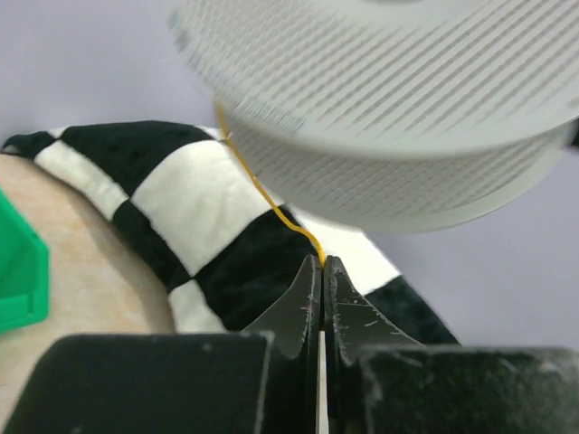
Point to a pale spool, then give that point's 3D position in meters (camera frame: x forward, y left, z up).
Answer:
[414, 90], at (0.124, -0.041, 0.041)

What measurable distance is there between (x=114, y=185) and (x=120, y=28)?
22.4 cm

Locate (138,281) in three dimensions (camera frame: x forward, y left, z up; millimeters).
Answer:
(525, 194, -84)

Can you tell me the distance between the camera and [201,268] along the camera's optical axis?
485 mm

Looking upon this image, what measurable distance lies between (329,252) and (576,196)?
0.410 meters

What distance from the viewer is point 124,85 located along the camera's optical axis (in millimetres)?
632

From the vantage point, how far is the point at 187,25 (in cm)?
15.1

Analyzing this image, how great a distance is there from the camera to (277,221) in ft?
1.581

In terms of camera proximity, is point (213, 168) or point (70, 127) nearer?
point (213, 168)

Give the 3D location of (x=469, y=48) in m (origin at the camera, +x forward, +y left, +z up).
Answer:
(0.126, -0.060, 0.057)

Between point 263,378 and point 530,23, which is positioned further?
point 530,23

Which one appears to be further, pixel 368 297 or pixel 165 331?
pixel 165 331

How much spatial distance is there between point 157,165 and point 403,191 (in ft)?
1.383

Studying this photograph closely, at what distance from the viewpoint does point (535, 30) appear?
4.93 inches

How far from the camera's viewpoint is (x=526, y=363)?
0.031m

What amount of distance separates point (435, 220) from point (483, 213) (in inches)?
0.85

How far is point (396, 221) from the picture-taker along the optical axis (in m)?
0.176

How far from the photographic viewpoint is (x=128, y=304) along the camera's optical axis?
48.6cm
